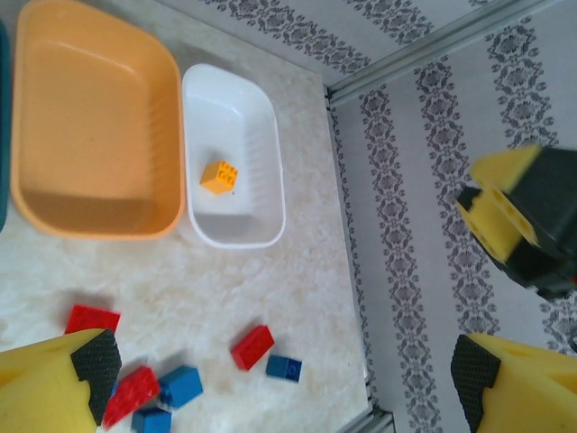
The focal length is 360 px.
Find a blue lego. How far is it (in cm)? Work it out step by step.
Pixel: (181, 385)
Opposite edges: (171, 371), (187, 401)
Size in pixels = sqrt((187 - 171)^2 + (401 - 371)^2) = 34 px
True size ≈ 3.9 cm
Depth = focal length * true size / size in pixels = 360 * 3.9 / 34 = 41.3 cm
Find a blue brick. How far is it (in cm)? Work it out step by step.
Pixel: (153, 419)
Opposite edges: (132, 420), (170, 420)
Size in pixels = 170 - 132 = 38 px
True size ≈ 4.2 cm
Depth = focal length * true size / size in pixels = 360 * 4.2 / 38 = 39.8 cm
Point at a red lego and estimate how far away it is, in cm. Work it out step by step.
Pixel: (253, 346)
Opposite edges: (236, 363), (269, 330)
Size in pixels = sqrt((269 - 236)^2 + (363 - 330)^2) = 47 px
True size ≈ 6.5 cm
Depth = focal length * true size / size in pixels = 360 * 6.5 / 47 = 49.8 cm
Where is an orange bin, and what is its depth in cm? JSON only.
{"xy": [99, 161], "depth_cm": 40.8}
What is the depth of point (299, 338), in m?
0.598
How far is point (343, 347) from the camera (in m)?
0.678
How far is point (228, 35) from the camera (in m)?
0.598
